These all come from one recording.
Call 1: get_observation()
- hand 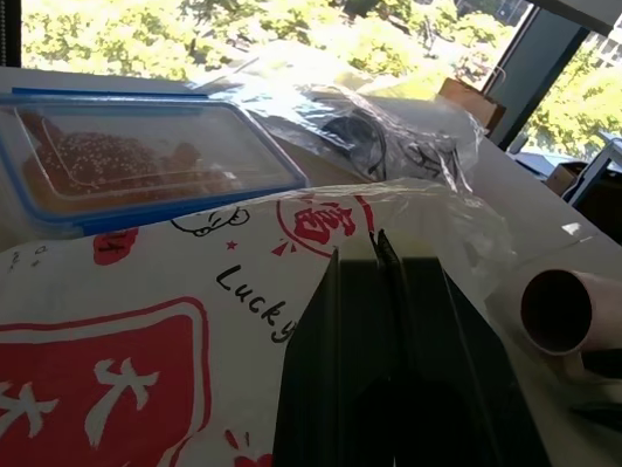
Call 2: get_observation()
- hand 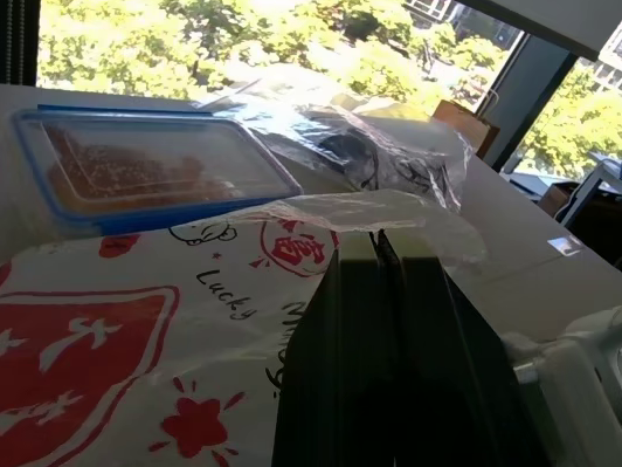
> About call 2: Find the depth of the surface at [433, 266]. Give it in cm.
7.9
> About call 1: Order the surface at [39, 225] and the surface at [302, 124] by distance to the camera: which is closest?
surface at [39, 225]
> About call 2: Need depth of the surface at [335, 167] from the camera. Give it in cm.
57.8
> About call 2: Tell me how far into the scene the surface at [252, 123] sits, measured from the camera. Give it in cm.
59.4
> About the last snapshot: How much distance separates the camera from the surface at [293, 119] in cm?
63.7
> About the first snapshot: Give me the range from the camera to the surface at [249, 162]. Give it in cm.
38.8
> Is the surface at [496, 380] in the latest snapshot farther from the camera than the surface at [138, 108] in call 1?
No
